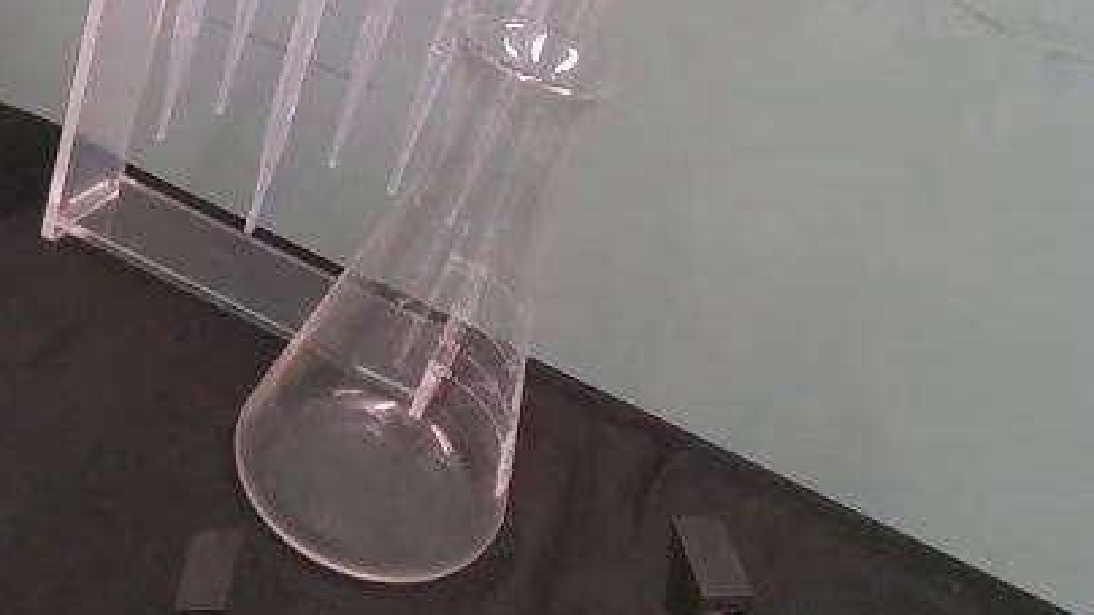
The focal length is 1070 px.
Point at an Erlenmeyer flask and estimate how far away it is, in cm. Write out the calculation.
Position in the image: (375, 437)
Edge pixels: (348, 572), (469, 22)
Span in the image = √((469 - 348)² + (572 - 22)²) = 563 px
Real span ≈ 15.4 cm
Depth = focal length · real span / span in the image = 1070 · 15.4 / 563 = 29.3 cm
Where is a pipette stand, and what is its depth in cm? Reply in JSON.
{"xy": [163, 201], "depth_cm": 42.4}
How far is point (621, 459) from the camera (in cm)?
38.3
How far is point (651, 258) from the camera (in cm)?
66.2
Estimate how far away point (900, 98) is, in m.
0.581
